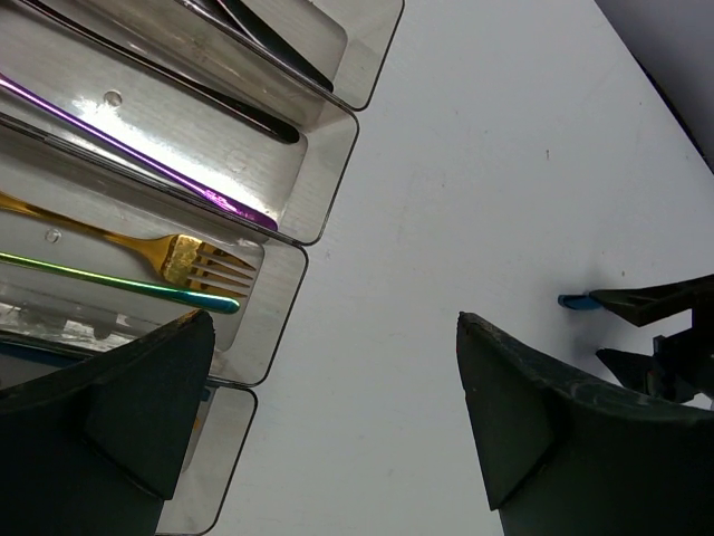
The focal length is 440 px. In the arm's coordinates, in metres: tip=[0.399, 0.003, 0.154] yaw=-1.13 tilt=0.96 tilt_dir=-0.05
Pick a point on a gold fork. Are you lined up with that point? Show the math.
Gold fork: at (190, 262)
Going straight down, the gripper lands at: (214, 286)
Error right in the picture ≈ -0.016 m
Error up in the picture ≈ 0.014 m
Picture right, in the arm's axes = (cos(yaw), sin(yaw)) = (cos(-1.13), sin(-1.13)) = (0.427, -0.904)
Picture up, in the arm's axes = (-sin(yaw), cos(yaw)) = (0.904, 0.427)
Move = error right × picture right + error up × picture up = -0.016 × (0.427, -0.904) + 0.014 × (0.904, 0.427) = (0.006, 0.020) m
New position = tip + move = (0.399, 0.003) + (0.006, 0.020) = (0.405, 0.023) m
Length of the move = √(0.006² + 0.020²) = 0.021 m
Lined up (within 0.02 m)? 0.021 ≥ 0.02, so no
